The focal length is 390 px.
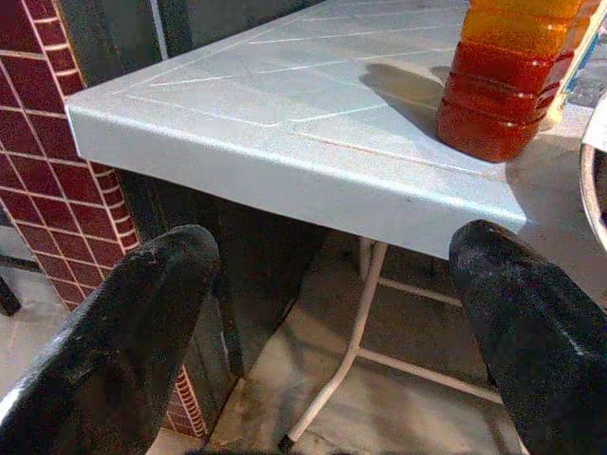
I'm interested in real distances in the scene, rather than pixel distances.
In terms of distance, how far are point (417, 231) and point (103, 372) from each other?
0.609ft

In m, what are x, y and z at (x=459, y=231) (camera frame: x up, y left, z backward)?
(-0.001, -0.040, -0.102)

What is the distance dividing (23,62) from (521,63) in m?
0.352

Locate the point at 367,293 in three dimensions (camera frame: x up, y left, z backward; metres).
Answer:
(-0.126, -0.116, -0.733)

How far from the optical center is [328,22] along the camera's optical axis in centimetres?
55.2

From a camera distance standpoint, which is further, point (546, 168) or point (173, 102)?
point (173, 102)

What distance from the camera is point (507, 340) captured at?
74 mm

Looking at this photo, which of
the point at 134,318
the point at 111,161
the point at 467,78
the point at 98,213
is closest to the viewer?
the point at 134,318

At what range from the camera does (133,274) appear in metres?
0.069

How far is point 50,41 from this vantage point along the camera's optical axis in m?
0.292

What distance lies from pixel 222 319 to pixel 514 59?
63.2 centimetres

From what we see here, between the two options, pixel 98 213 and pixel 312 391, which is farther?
pixel 312 391

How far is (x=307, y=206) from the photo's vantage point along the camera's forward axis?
23.6cm

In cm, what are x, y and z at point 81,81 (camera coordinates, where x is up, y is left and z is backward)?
(12.1, 18.7, -31.9)

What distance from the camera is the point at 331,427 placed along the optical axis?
788mm

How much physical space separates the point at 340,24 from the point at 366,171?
0.413 m

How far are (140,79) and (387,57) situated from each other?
25.0cm

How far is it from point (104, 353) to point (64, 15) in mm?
331

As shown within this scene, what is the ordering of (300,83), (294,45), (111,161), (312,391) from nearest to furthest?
1. (111,161)
2. (300,83)
3. (294,45)
4. (312,391)

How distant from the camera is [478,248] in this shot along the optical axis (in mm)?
89

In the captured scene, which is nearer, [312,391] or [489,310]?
[489,310]

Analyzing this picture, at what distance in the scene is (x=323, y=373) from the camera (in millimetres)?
867

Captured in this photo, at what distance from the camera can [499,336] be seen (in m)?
0.077
